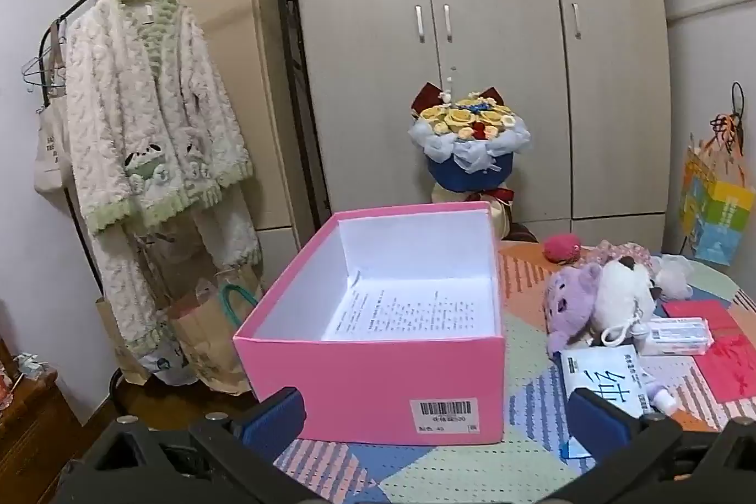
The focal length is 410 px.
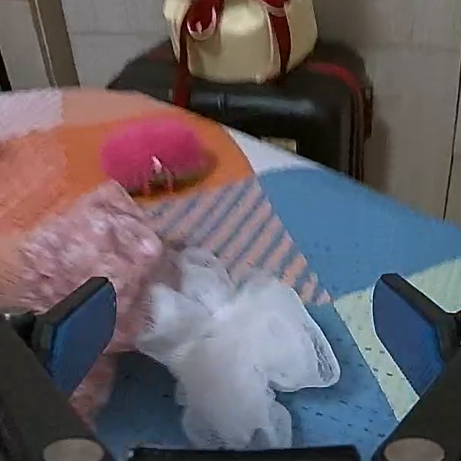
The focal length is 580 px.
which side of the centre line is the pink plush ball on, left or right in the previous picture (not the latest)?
right

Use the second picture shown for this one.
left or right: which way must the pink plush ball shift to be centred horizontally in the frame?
right

